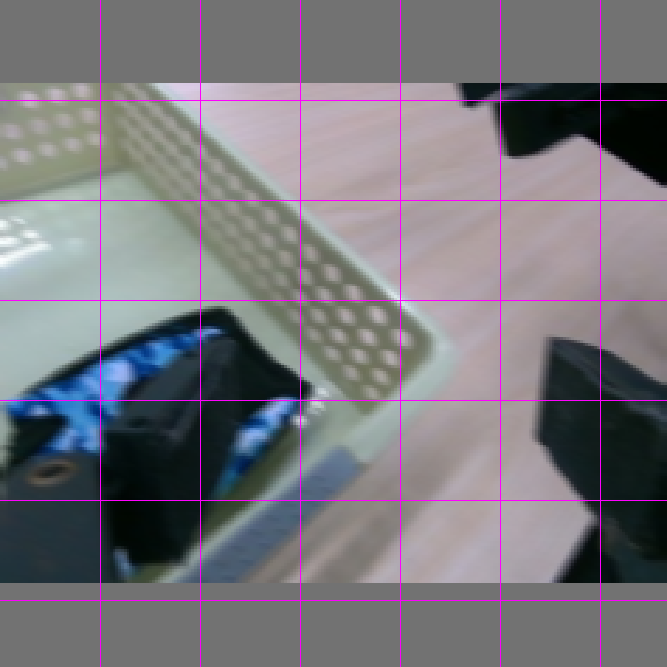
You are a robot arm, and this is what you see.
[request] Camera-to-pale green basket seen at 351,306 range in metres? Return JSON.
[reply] {"result_m": 0.210}
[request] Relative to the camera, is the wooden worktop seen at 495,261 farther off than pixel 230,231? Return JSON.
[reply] {"result": true}
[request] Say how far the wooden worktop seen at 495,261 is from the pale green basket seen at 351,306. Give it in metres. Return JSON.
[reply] {"result_m": 0.183}
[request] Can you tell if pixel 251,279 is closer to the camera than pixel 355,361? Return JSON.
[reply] {"result": false}
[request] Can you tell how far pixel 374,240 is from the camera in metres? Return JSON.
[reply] {"result_m": 0.332}
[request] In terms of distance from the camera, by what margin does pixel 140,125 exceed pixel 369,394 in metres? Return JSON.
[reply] {"result_m": 0.056}
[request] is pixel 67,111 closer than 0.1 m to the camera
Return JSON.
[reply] {"result": false}
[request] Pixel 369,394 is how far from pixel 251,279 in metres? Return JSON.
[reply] {"result_m": 0.101}
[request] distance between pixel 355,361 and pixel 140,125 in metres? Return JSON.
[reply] {"result_m": 0.202}
